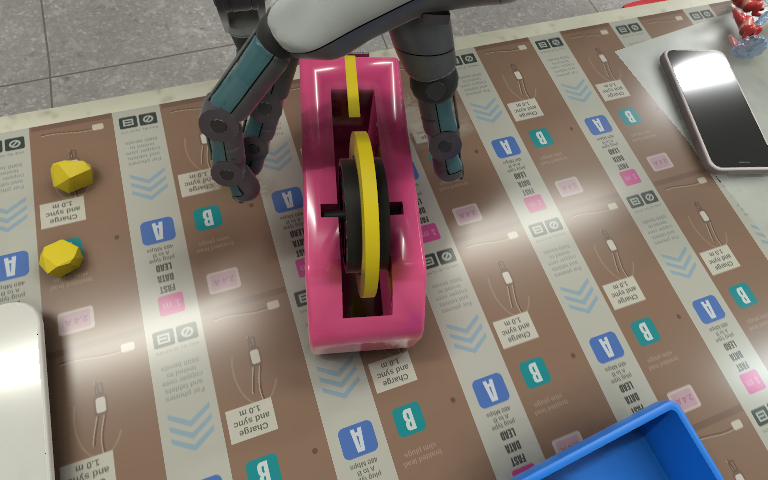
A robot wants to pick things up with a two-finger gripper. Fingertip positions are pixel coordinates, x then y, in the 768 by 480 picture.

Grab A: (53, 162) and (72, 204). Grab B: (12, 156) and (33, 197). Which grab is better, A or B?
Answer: A

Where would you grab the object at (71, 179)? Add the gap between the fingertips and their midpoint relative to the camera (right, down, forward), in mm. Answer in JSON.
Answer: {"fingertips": [[63, 218], [87, 143]], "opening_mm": 69, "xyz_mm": [-249, -49, 365]}

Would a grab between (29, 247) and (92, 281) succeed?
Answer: Yes

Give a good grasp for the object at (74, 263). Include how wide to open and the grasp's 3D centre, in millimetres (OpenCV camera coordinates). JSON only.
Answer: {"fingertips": [[37, 286], [87, 235]], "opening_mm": 49, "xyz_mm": [-241, 15, 340]}

